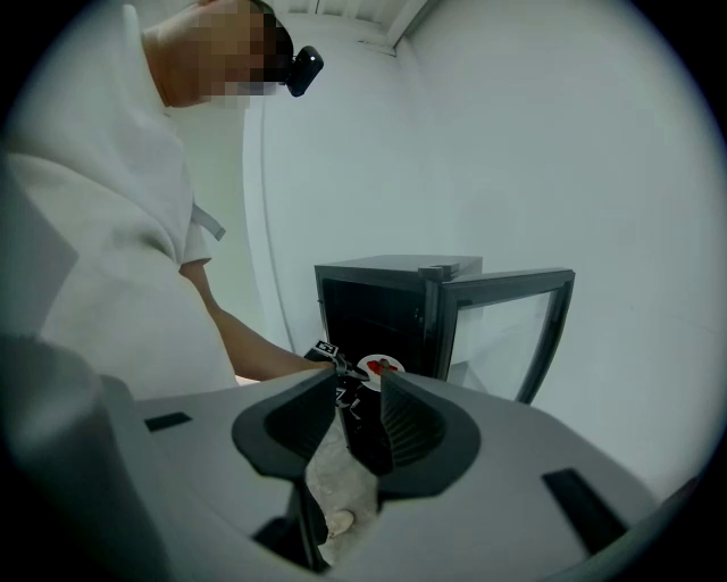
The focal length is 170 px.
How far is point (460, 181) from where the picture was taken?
29.87 inches

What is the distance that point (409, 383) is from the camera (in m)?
0.084

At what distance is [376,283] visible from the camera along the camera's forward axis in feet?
1.155

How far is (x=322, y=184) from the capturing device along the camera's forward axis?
0.791m

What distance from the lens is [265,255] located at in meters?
0.793

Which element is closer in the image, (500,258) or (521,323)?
(521,323)

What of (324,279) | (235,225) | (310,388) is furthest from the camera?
(235,225)

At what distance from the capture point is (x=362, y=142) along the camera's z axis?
2.584 feet

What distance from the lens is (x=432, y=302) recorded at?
9.06 inches

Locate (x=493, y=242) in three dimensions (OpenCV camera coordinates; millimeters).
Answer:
(656, -232, 729)

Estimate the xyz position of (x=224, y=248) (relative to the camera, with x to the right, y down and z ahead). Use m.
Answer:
(-0.843, -0.246, 0.867)

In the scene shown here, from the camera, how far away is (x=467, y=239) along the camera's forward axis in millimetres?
834

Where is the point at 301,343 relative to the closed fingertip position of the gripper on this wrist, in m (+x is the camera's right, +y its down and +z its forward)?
(-0.357, 0.274, 0.856)

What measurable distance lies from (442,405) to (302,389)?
66 mm

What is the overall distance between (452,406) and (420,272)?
0.693ft

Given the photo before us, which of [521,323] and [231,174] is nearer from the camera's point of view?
[521,323]

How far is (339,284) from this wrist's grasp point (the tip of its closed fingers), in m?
0.407

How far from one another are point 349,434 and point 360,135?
5.168ft

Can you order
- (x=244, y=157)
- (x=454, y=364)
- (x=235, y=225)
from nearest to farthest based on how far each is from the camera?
(x=454, y=364), (x=244, y=157), (x=235, y=225)

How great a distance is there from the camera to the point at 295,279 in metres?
0.873

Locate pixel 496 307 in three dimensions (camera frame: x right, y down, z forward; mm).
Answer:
(241, 34, 263)

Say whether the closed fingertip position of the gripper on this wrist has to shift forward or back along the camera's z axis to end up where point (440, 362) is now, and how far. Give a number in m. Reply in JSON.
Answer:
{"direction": "forward", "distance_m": 0.122}

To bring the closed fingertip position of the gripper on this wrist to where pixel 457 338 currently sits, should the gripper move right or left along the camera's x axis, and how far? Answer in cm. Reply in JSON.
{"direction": "right", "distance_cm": 14.9}

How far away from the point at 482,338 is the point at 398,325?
224 millimetres

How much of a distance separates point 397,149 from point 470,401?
1.175 m

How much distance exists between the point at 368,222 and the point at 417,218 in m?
0.311

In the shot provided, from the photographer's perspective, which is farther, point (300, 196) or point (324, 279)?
point (300, 196)
